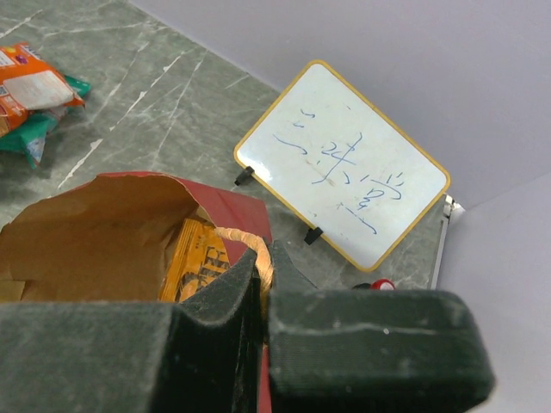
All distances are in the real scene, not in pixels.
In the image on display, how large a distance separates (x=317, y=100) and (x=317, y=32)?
0.115m

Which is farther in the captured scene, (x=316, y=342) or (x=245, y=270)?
(x=245, y=270)

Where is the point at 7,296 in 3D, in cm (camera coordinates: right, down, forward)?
(-27.1, 9.1, 33.1)

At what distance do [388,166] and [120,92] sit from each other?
1.494 feet

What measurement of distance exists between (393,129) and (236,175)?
0.873 feet

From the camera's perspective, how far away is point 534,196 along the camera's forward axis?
0.561 metres

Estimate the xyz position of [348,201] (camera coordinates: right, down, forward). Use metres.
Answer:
(0.106, -0.004, 0.543)

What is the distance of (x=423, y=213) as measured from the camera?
54.5 cm

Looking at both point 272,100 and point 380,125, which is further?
point 272,100

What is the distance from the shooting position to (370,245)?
0.546m

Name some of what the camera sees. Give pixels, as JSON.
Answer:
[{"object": "red-capped marker", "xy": [383, 285]}]

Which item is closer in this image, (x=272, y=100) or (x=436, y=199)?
(x=436, y=199)

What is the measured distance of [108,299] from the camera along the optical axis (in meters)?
0.399

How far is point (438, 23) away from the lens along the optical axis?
46.0 centimetres

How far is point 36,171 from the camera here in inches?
18.49

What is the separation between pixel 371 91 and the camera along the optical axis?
0.595 m

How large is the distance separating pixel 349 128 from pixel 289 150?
100 millimetres

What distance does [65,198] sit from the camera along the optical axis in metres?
0.275
